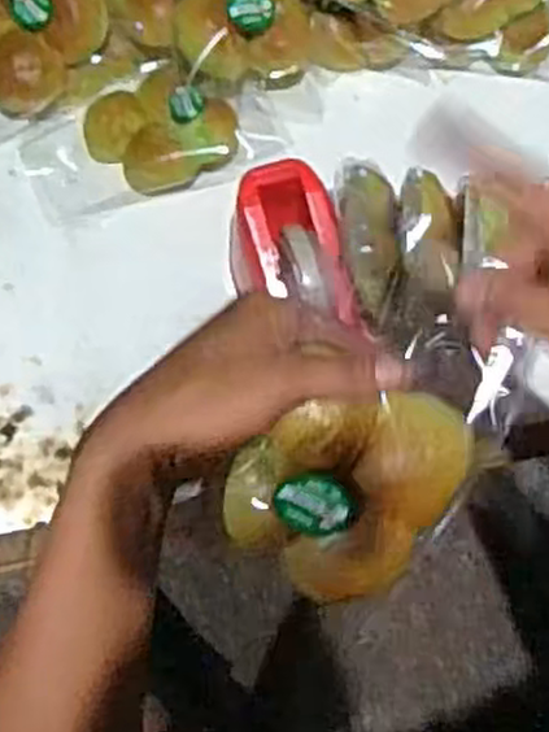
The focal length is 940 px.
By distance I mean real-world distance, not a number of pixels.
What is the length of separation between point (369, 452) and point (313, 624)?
0.51 metres

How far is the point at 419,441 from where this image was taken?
17.35 inches

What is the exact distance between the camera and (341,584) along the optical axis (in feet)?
1.51

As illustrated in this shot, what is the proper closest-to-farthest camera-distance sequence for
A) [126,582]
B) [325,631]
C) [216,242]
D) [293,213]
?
[126,582] → [293,213] → [216,242] → [325,631]

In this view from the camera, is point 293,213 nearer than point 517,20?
Yes

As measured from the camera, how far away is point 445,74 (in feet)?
2.61

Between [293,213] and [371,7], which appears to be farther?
[371,7]

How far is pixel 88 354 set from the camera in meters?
0.72

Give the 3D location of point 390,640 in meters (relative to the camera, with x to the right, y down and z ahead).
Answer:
(0.111, 0.264, 0.885)

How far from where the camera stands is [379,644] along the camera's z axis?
882 mm

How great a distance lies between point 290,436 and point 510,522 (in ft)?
1.81

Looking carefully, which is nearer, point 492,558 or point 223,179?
point 223,179

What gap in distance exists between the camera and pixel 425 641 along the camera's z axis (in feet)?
2.93

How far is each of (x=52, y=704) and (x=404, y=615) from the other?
56.6cm

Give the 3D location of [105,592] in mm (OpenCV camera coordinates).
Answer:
(-71, 95, 395)

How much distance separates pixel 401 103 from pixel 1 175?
0.33 metres

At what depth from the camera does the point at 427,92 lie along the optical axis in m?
0.79

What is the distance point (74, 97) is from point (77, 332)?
19.7 centimetres

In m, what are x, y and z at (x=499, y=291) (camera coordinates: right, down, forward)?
(0.099, -0.033, 0.412)

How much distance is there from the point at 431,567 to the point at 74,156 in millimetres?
499

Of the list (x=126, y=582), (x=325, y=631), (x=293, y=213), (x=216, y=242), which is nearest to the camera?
(x=126, y=582)

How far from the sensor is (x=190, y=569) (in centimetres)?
92.1

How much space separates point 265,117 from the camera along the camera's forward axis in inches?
30.71
